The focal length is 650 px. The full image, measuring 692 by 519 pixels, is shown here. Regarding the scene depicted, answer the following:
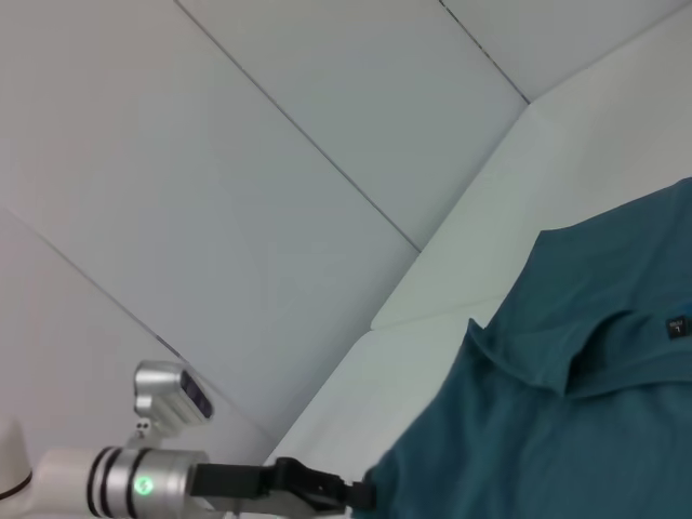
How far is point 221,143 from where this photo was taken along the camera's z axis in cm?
100.7

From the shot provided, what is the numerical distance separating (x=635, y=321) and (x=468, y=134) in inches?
30.66

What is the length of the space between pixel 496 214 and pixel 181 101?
499 millimetres

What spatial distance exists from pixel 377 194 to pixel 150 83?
0.39 metres

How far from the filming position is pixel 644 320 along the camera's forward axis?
0.47 meters

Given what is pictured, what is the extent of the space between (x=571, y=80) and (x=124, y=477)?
1.01 metres

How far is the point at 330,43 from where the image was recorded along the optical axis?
1116 millimetres

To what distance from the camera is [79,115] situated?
927 mm

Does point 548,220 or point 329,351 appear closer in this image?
point 548,220

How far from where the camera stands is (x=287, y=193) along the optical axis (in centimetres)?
103.9

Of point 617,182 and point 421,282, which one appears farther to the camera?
point 421,282

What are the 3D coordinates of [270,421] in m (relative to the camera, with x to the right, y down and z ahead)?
(-0.120, 0.235, 0.970)

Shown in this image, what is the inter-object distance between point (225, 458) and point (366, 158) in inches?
20.81

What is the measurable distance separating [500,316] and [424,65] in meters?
0.68

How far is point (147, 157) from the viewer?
0.96 m

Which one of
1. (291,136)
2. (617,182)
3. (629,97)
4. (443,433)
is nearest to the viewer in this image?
(443,433)

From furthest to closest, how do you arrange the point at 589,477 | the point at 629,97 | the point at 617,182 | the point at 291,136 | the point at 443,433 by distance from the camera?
the point at 291,136 > the point at 629,97 > the point at 617,182 > the point at 443,433 > the point at 589,477

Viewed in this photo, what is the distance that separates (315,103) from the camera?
1085 millimetres

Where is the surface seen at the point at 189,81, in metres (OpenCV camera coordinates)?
(-0.247, -0.275, 1.001)

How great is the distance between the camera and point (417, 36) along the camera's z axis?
1.20 metres

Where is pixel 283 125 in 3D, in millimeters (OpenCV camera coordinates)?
(-110, -220, 1056)

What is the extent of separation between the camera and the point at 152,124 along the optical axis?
0.97 metres
